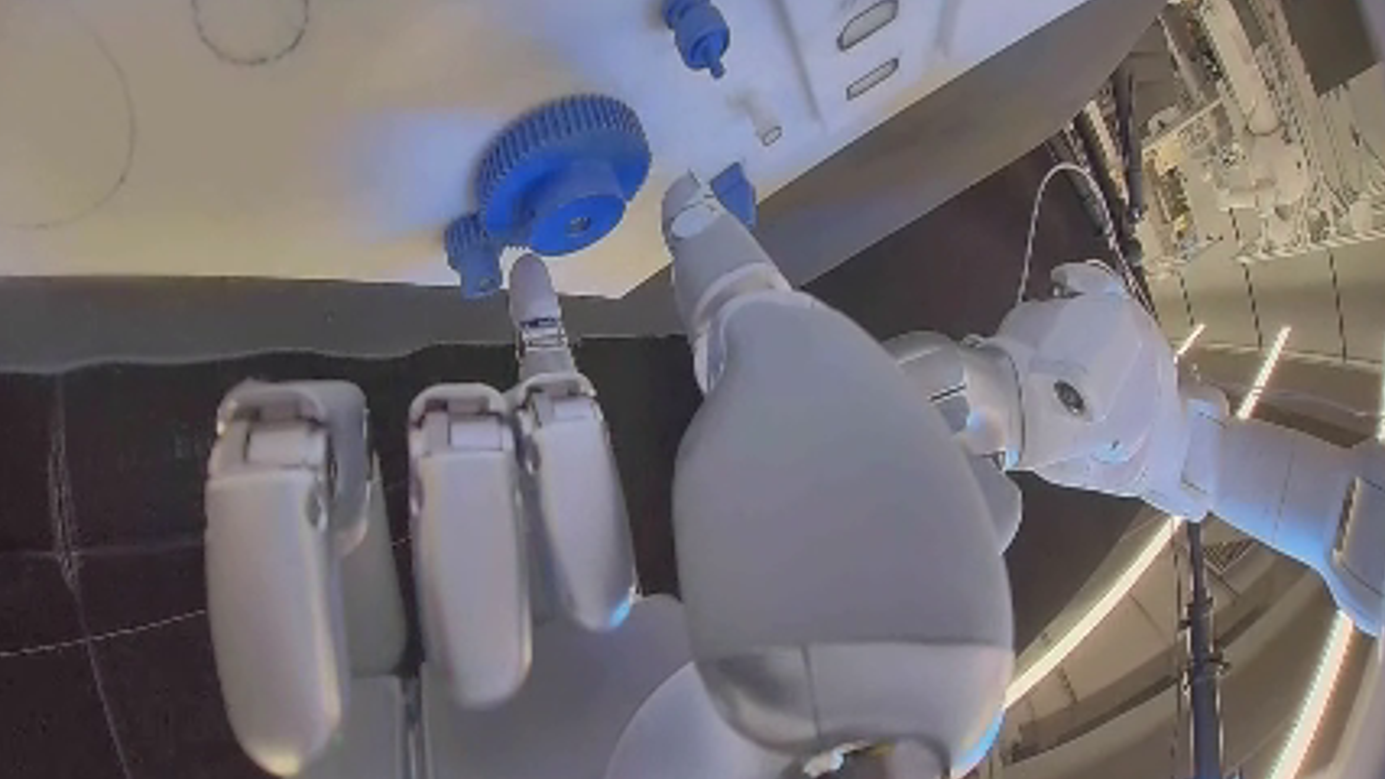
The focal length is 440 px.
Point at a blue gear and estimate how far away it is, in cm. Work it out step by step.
Pixel: (562, 176)
Edges: (480, 219), (645, 136)
Size in the image = √((645 − 480)² + (219 − 136)²) = 185 px
True size ≈ 5.7 cm
Distance from the camera = focal length × true size ÷ size in the image = 440 × 5.7 ÷ 185 = 13.6 cm
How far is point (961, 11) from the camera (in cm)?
12.3
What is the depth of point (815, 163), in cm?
23.6
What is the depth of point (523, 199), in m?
0.130
